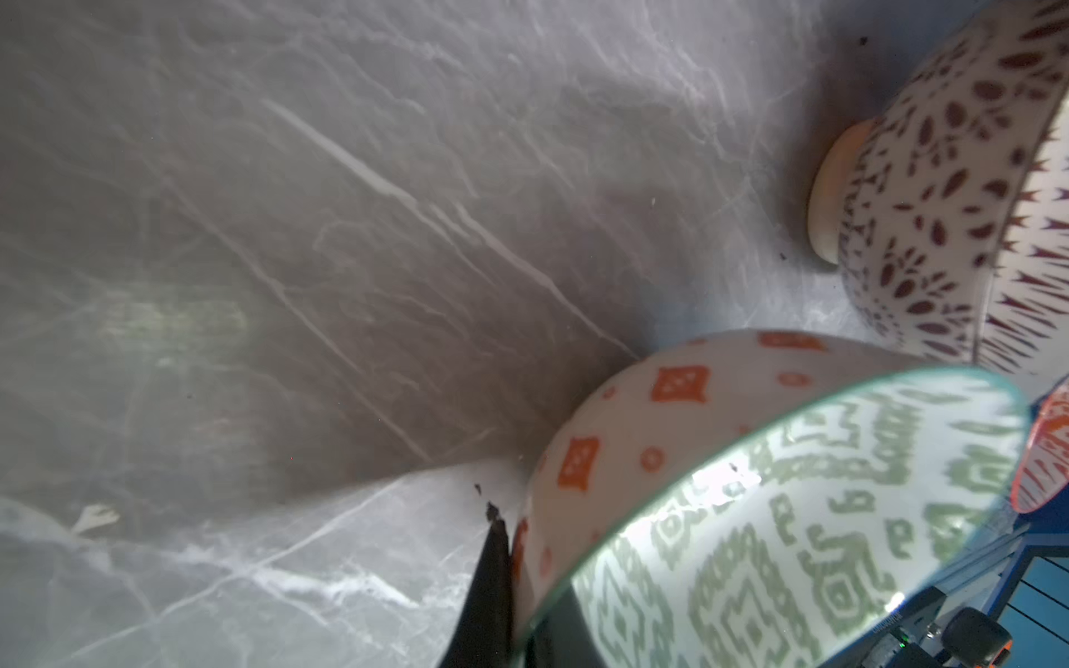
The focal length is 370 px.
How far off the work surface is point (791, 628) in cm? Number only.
4.7
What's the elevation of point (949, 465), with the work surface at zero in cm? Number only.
6.0
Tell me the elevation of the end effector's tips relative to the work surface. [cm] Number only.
2.7
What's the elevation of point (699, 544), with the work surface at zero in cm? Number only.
2.7
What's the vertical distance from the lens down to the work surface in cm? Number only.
9.4
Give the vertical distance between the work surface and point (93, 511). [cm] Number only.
0.0
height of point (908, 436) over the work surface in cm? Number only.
5.3
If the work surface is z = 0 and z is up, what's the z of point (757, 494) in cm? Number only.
3.0
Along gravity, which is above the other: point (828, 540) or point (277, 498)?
point (828, 540)
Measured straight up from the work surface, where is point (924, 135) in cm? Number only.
3.9
